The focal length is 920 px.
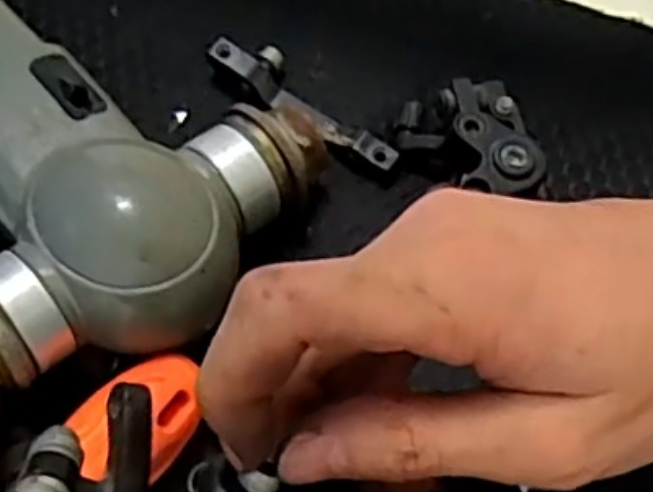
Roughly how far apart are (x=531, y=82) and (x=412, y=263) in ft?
0.700

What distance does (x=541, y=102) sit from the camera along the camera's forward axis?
0.367 metres

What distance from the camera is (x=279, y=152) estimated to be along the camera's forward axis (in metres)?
0.320

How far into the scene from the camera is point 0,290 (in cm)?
28.1

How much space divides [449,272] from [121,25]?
0.824ft

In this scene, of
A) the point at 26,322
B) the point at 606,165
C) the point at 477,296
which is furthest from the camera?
the point at 606,165

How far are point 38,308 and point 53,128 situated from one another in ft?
0.232

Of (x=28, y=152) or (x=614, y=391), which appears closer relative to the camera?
(x=614, y=391)

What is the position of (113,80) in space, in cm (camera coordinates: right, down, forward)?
(-8.5, -6.6, 37.4)

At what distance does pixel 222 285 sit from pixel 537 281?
13.8 cm

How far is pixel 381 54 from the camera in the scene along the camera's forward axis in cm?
37.7

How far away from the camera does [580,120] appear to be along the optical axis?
0.363m

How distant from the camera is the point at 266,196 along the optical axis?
322mm

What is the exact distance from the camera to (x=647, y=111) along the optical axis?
1.204 ft

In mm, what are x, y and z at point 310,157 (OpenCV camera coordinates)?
(-5, -32, 333)

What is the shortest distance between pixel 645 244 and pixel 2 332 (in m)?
0.184

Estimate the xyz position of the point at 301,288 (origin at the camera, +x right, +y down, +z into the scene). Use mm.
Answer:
(-5, 8, 175)

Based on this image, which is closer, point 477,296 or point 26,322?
point 477,296

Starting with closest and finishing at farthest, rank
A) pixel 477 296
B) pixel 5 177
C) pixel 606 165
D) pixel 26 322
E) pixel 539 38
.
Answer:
pixel 477 296
pixel 26 322
pixel 5 177
pixel 606 165
pixel 539 38

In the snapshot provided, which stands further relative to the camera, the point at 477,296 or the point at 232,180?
the point at 232,180

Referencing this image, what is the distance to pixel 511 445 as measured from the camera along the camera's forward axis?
7.58 inches

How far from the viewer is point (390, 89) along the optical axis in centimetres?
37.3

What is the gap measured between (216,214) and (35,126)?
0.075m
